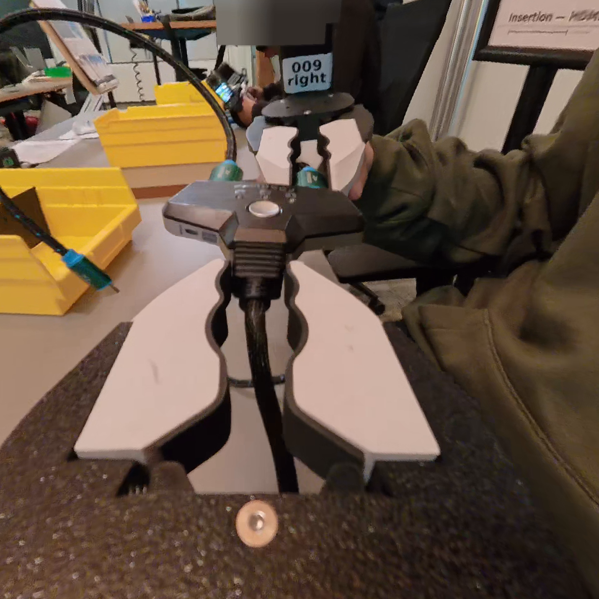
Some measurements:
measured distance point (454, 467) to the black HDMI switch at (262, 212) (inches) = 4.7
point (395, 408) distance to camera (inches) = 2.9
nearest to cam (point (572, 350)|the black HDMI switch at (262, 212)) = black HDMI switch at (262, 212)
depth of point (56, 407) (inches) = 2.5
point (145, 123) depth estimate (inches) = 26.7
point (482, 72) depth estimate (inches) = 121.7
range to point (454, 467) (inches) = 2.6
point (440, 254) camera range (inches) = 16.1
